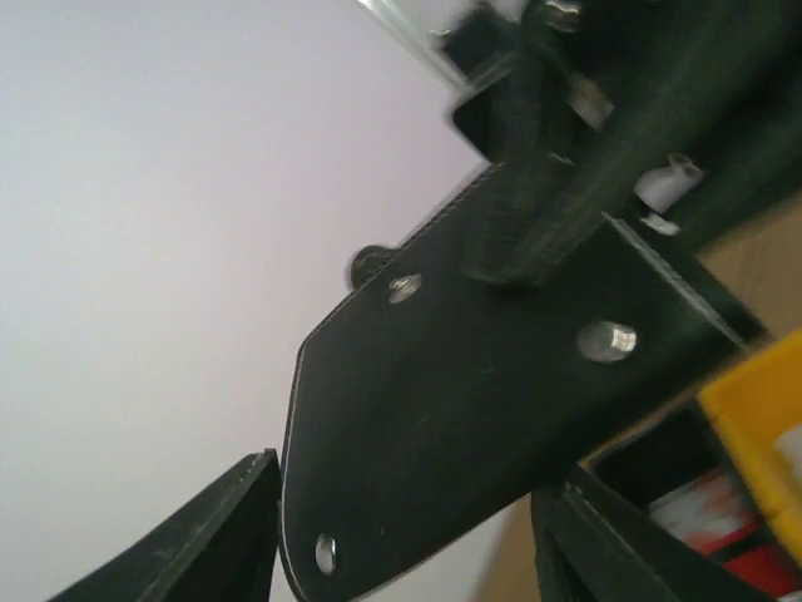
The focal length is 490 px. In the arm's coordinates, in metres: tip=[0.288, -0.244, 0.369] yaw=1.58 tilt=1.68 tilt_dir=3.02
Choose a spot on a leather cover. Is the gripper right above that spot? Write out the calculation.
Leather cover: at (441, 401)
Going straight down, the gripper lands at: (408, 486)
Error right in the image: about 0.015 m
Error up in the image: about 0.009 m
Image right, in the arm's axes = (cos(yaw), sin(yaw)) = (cos(1.58), sin(1.58)) = (-0.009, 1.000)
Image up, in the arm's axes = (-sin(yaw), cos(yaw)) = (-1.000, -0.009)
Move = error right * image right + error up * image up = 0.015 * (-0.009, 1.000) + 0.009 * (-1.000, -0.009) = (-0.009, 0.015) m
New position = tip + move = (0.288, -0.244) + (-0.009, 0.015) = (0.279, -0.229) m
Length of the move = sqrt((-0.009)^2 + 0.015^2) = 0.017 m
Lined up (within 0.02 m)? 0.017 < 0.02, so yes
